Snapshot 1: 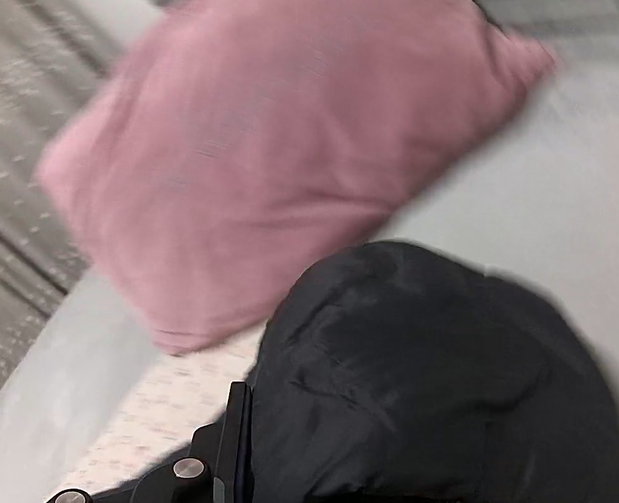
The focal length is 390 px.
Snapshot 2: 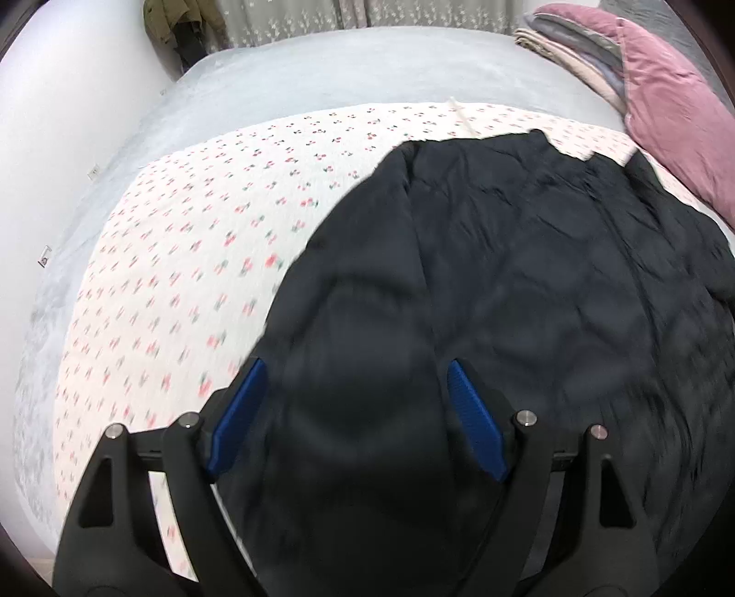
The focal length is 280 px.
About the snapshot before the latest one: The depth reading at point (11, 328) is 178.6 cm.
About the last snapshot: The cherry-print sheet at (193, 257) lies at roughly 26.4 cm from the camera.
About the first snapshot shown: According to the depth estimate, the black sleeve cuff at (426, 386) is 7.1 cm from the camera.
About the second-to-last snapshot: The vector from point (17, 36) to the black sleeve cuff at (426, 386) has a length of 271.0 cm.
